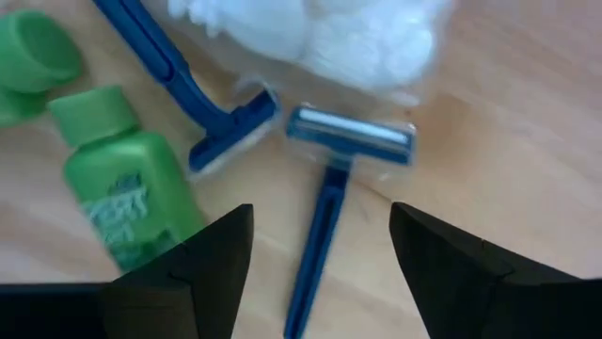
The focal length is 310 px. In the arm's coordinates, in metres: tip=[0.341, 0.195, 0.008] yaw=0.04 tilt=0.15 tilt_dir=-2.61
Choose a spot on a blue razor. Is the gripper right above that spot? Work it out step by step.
Blue razor: pixel (328, 188)
Spot straight below the gripper: (331, 201)
Offset right in the picture ≈ -0.002 m
Offset up in the picture ≈ 0.006 m
Picture right, in the arm's axes = (cos(yaw), sin(yaw)) = (cos(0.04), sin(0.04)) = (0.999, 0.040)
Picture up, in the arm's axes = (-sin(yaw), cos(yaw)) = (-0.040, 0.999)
Move = offset right × picture right + offset up × picture up = -0.002 × (0.999, 0.040) + 0.006 × (-0.040, 0.999) = (-0.002, 0.006) m
Target = tip + move = (0.341, 0.195) + (-0.002, 0.006) = (0.339, 0.201) m
Distance to move = √((-0.002)² + 0.006²) = 0.006 m
Lined up (within 0.02 m)? 0.006 < 0.02, so yes
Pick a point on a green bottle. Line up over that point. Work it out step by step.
Green bottle: pixel (132, 203)
Spot straight below the gripper: (331, 201)
Offset right in the picture ≈ -0.065 m
Offset up in the picture ≈ 0.011 m
Picture right, in the arm's axes = (cos(yaw), sin(yaw)) = (cos(0.04), sin(0.04)) = (0.999, 0.040)
Picture up, in the arm's axes = (-sin(yaw), cos(yaw)) = (-0.040, 0.999)
Move = offset right × picture right + offset up × picture up = -0.065 × (0.999, 0.040) + 0.011 × (-0.040, 0.999) = (-0.065, 0.008) m
Target = tip + move = (0.341, 0.195) + (-0.065, 0.008) = (0.276, 0.203) m
Distance to move = √((-0.065)² + 0.008²) = 0.065 m
Lined up before moving (within 0.02 m)? 0.065 ≥ 0.02, so no
